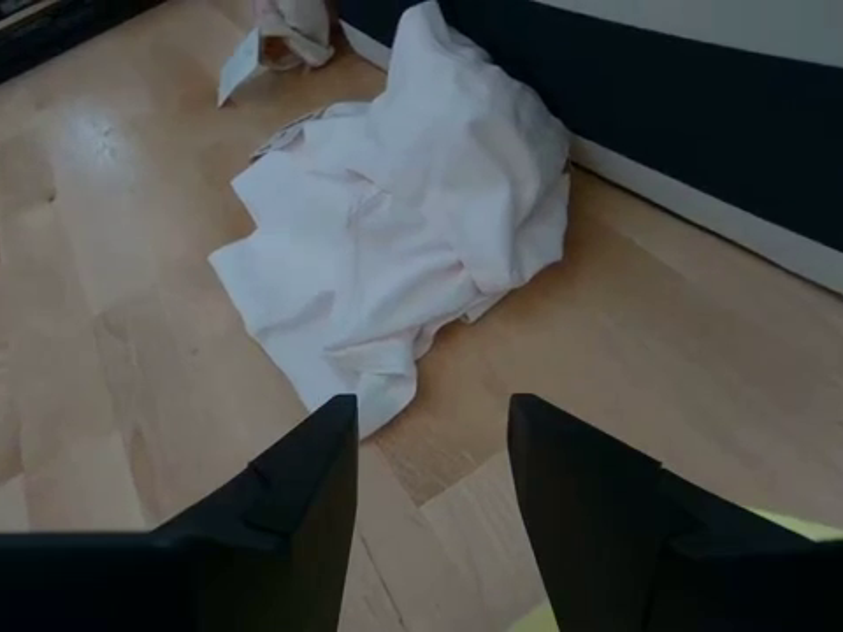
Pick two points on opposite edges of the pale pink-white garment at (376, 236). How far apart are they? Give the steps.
Real size ~ 14.2 cm
Opposite edges: (262, 346), (530, 90)
Apparent size = sqrt((530 - 262)**2 + (346 - 90)**2) = 371 px
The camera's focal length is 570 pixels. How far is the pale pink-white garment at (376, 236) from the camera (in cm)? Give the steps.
Distance = focal length * real size / apparent size = 570 * 14.2 / 371 = 21.8 cm
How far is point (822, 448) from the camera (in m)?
0.166
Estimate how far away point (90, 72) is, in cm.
47.6
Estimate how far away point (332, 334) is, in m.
0.211
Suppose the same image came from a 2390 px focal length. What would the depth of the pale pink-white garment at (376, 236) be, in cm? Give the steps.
Distance = focal length * real size / apparent size = 2390 * 14.2 / 371 = 91.5 cm
